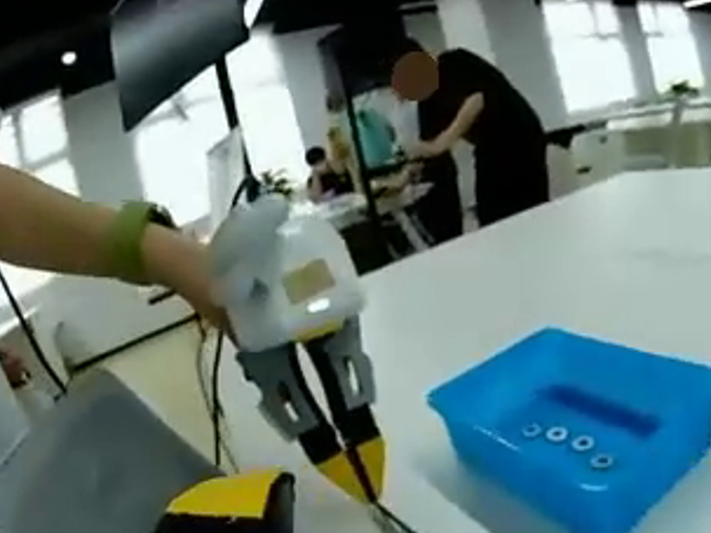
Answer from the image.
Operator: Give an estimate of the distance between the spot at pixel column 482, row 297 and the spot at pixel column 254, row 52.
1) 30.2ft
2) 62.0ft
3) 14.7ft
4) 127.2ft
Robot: 3) 14.7ft
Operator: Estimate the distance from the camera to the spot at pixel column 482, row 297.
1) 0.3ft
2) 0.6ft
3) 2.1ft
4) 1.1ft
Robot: 3) 2.1ft
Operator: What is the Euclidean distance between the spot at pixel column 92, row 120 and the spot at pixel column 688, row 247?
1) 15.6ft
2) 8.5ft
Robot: 1) 15.6ft
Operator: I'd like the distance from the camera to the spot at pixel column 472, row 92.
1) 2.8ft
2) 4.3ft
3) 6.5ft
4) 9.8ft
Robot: 3) 6.5ft
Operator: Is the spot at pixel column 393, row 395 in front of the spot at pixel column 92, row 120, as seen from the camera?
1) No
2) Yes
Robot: 2) Yes
